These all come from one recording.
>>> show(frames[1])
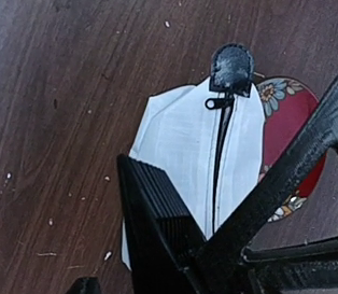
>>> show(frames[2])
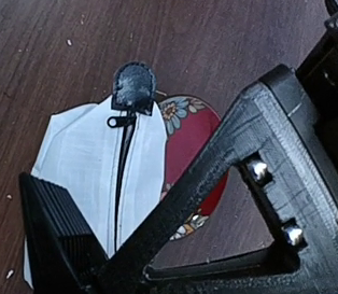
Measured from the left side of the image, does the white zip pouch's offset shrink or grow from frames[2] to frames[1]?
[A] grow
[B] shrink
A
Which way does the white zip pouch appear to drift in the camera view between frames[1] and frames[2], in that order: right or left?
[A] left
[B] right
A
